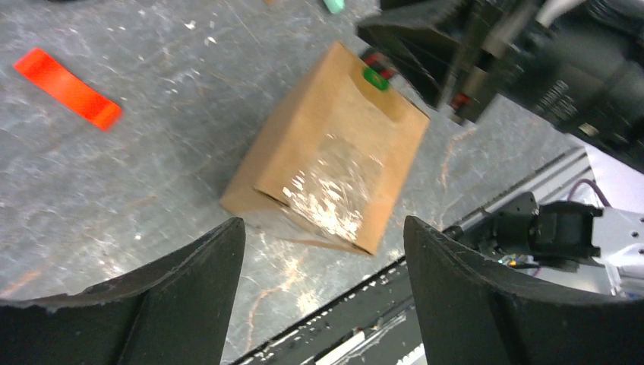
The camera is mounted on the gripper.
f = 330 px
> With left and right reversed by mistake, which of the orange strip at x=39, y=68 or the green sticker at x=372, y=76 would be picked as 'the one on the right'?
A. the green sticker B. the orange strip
B
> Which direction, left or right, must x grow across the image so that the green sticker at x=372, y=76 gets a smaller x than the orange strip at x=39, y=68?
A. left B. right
A
